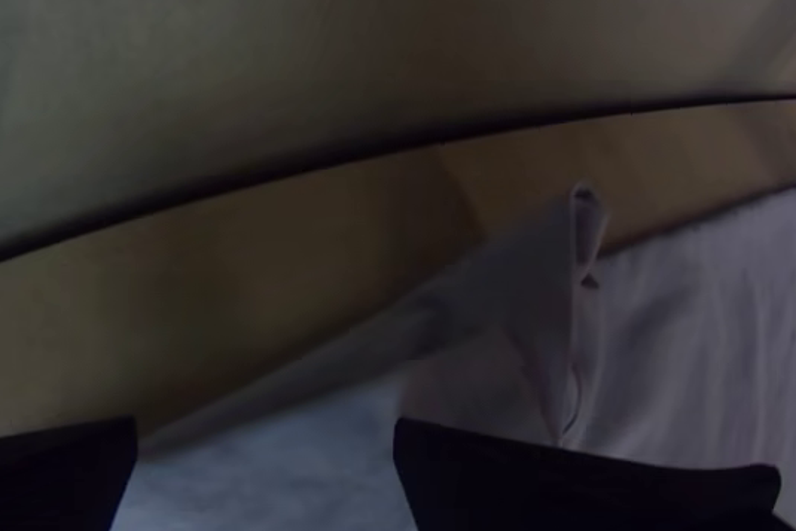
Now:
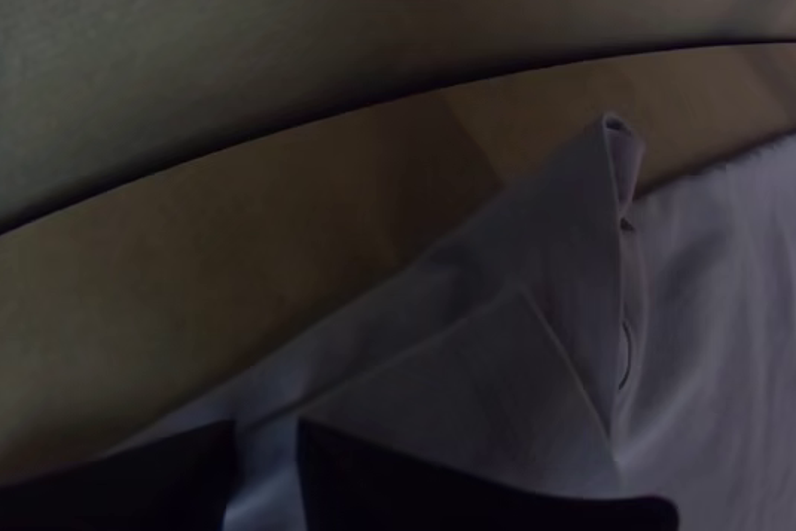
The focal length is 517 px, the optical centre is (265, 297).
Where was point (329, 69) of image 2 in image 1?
[335, 122]
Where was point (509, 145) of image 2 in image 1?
[493, 201]
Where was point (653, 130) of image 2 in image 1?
[635, 189]
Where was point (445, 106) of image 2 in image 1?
[438, 162]
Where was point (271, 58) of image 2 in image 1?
[283, 112]
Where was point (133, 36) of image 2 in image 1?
[162, 88]
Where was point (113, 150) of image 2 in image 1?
[136, 184]
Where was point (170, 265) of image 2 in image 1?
[181, 293]
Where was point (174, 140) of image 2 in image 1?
[191, 178]
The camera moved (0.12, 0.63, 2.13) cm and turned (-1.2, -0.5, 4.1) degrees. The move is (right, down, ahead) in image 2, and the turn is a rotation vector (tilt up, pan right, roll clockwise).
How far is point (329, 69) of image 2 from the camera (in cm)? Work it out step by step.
In image 1: (335, 122)
Lens distortion: too large to triangulate
Depth ≈ 16.2 cm
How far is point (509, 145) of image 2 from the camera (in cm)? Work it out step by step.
In image 1: (493, 201)
Lens distortion: too large to triangulate
Depth ≈ 16.5 cm
